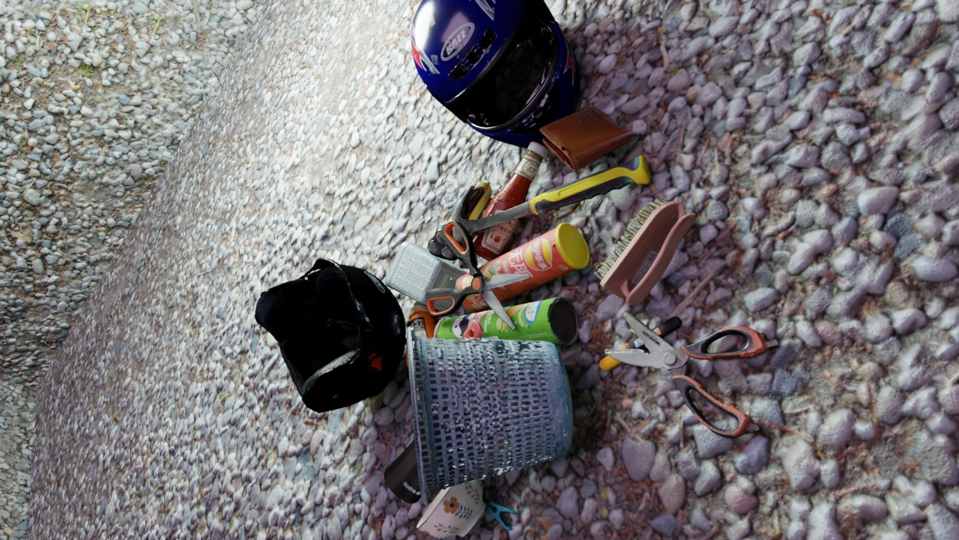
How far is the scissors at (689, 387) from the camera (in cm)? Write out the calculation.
Edges: (624, 314), (772, 349)
Real span across the view ≈ 18.3 cm
Span in pixels = √((772 − 624)² + (349 − 314)²) = 152 px
Focal length ≈ 690 px
Distance from the camera = focal length × real span ÷ span in pixels = 690 × 18.3 ÷ 152 = 83.1 cm
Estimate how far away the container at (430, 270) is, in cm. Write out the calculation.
Edges: (394, 257), (455, 289)
Real span across the view ≈ 12.0 cm
Span in pixels = √((455 − 394)² + (289 − 257)²) = 69 px
Distance from the camera = focal length × real span ÷ span in pixels = 690 × 12.0 ÷ 69 = 120.0 cm
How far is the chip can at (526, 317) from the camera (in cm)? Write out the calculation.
Edges: (438, 321), (578, 330)
Real span across the view ≈ 21.1 cm
Span in pixels = √((578 − 438)² + (330 − 321)²) = 140 px
Distance from the camera = focal length × real span ÷ span in pixels = 690 × 21.1 ÷ 140 = 104.0 cm
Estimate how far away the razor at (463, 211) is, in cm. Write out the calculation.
Edges: (481, 181), (438, 257)
Real span across the view ≈ 14.7 cm
Span in pixels = √((481 − 438)² + (257 − 181)²) = 87 px
Distance from the camera = focal length × real span ÷ span in pixels = 690 × 14.7 ÷ 87 = 116.6 cm
